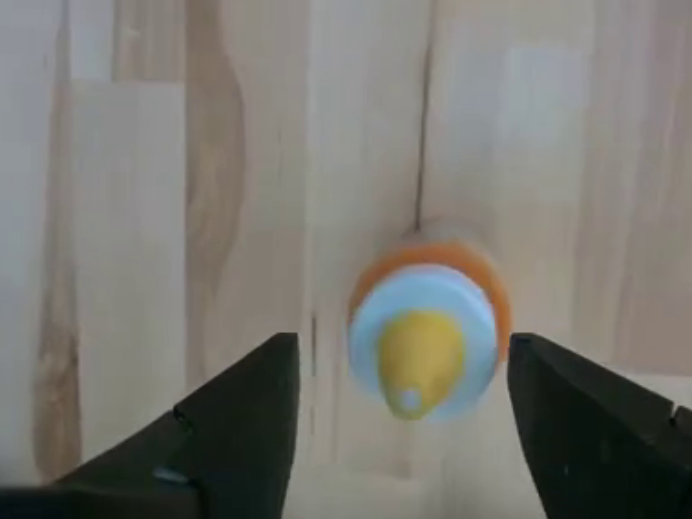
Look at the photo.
[request] depth from camera for the orange bottle seen at (422, 344)
I need it in centimetres. Answer in JSON.
[reply] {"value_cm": 9.6}
[request] How far from the camera would you say the point at (563, 72) is? I need it in centimetres. Answer in JSON.
[reply] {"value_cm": 18.2}
[request] How far is the point at (473, 476) from me, looking through this camera? I need it in centimetres. Answer in JSON.
[reply] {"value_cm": 20.3}
[request] Tell me how far into the scene the point at (342, 391) sits, measured from the camera. I need it in centimetres. Answer in JSON.
[reply] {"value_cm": 20.8}
[request] How far does the point at (358, 340) lie from the point of view of this shot? I need it in centimetres. Answer in JSON.
[reply] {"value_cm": 10.5}
[request] Need to know if the point at (625, 22) is further from the camera than the point at (380, 465). Answer in JSON.
[reply] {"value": false}
